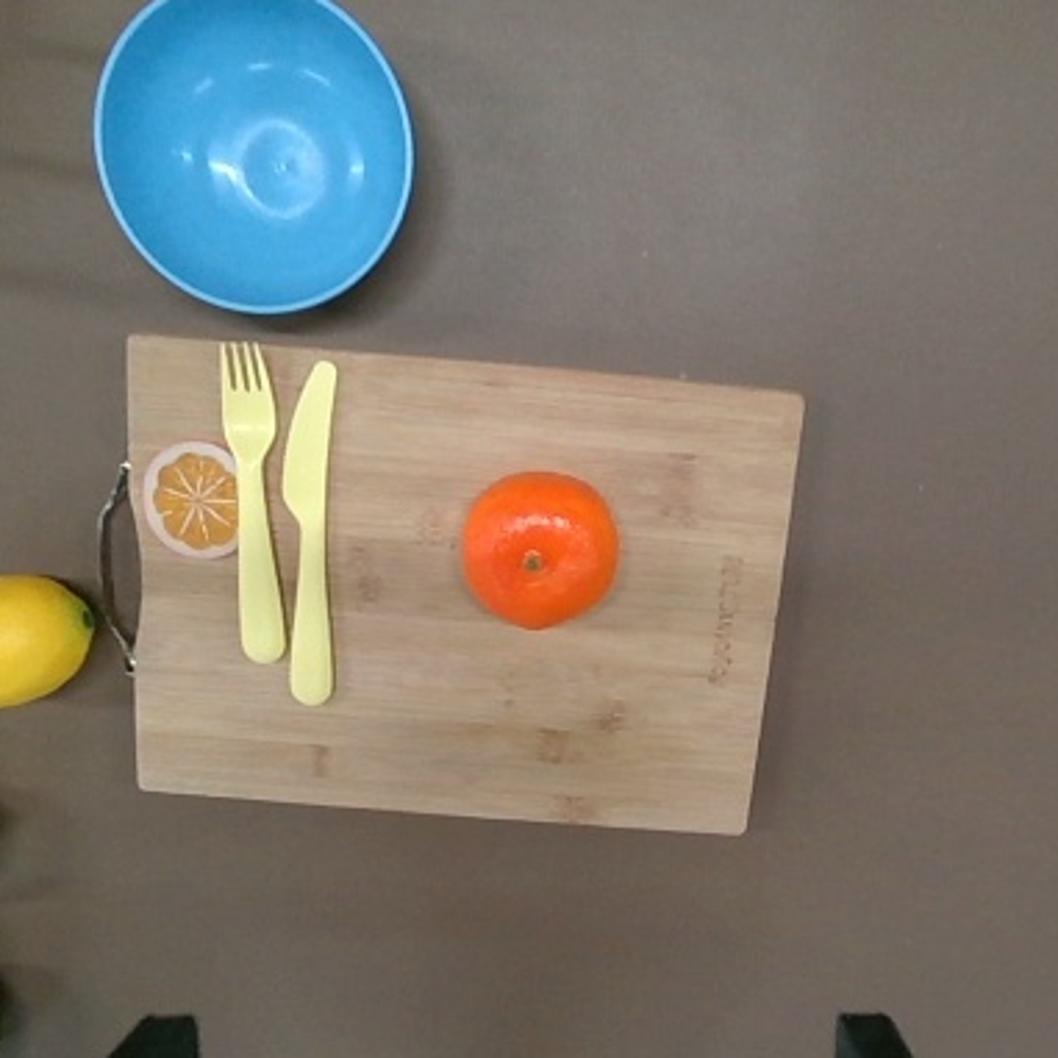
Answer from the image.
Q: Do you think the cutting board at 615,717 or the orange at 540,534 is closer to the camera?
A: The orange is the nearer one.
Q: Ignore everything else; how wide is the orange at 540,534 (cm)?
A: My estimate is 7.0cm.
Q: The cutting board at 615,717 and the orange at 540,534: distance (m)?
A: Best guess: 0.129m.
